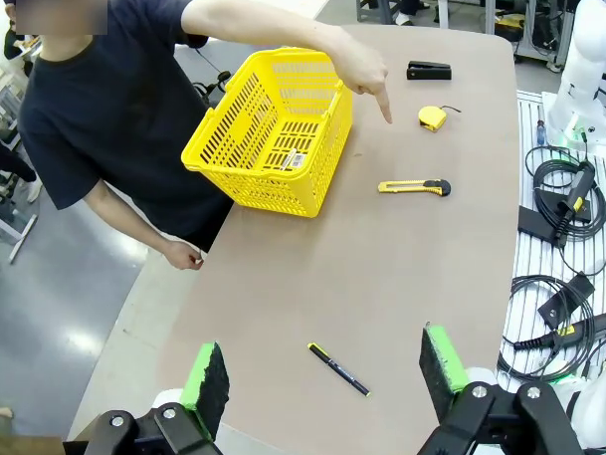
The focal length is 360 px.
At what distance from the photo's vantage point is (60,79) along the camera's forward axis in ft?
1.686

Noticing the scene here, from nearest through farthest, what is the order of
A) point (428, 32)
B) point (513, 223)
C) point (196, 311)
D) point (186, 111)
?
point (513, 223) < point (196, 311) < point (186, 111) < point (428, 32)

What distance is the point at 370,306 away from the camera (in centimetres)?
60.5

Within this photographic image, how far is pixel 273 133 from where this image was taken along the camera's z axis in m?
0.877

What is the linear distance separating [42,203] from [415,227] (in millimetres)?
3224

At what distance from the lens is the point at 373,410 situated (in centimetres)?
51.3

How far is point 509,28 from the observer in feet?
6.518

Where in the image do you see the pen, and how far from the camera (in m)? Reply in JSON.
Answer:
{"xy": [338, 369], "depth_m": 0.554}

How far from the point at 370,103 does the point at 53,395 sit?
2281 millimetres

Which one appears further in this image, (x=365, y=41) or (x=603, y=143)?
(x=365, y=41)

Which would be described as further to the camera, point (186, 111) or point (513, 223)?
point (186, 111)

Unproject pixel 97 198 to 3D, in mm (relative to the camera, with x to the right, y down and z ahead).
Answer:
(-446, -66, 691)

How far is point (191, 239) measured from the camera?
3.209 ft

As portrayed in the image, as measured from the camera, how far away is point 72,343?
5.868 feet

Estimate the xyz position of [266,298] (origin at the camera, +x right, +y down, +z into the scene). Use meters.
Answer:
(-0.069, 0.132, 0.661)

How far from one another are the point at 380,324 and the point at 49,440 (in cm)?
157.0

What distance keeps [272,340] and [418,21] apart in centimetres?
269.6

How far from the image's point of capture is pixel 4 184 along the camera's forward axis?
9.349ft
